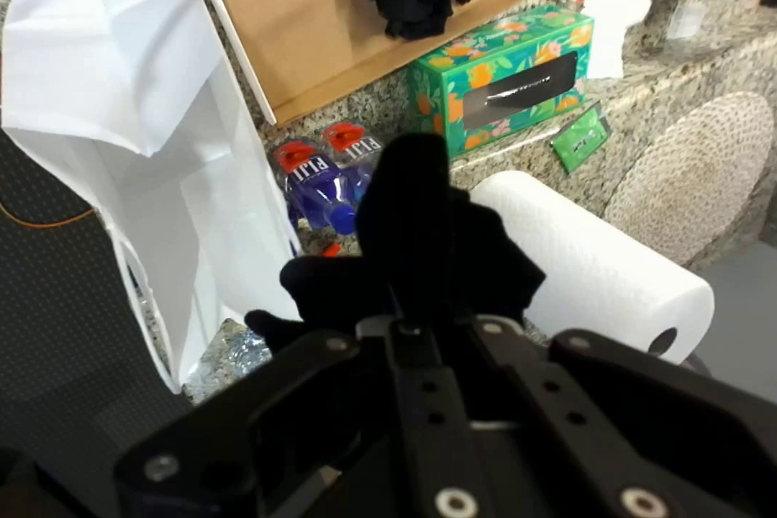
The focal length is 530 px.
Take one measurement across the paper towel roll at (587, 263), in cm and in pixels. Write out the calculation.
Physical span ~ 13.9 cm
Opposite edges: (546, 332), (610, 226)
Span in pixels = sqrt((610 - 546)**2 + (332 - 226)**2) = 124 px
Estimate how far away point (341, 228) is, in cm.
57.2
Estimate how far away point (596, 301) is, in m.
0.54
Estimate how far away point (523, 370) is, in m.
0.10
